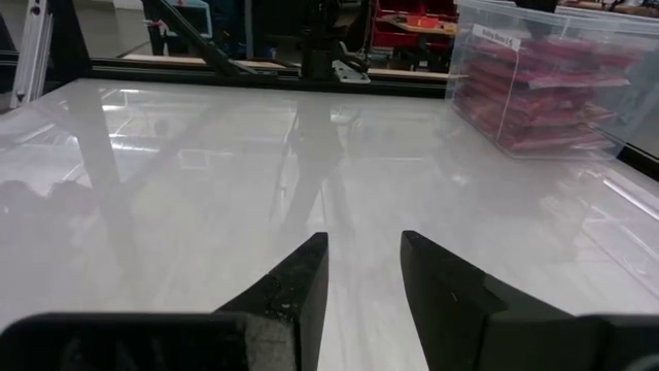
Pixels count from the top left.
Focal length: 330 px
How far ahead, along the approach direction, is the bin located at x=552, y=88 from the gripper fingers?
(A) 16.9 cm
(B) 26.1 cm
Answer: B
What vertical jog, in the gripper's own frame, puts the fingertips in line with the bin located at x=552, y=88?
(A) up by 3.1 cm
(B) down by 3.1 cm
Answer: A
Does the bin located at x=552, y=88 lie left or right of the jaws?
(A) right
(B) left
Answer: A
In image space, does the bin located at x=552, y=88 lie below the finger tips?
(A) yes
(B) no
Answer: B
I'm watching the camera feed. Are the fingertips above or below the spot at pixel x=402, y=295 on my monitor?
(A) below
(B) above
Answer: B
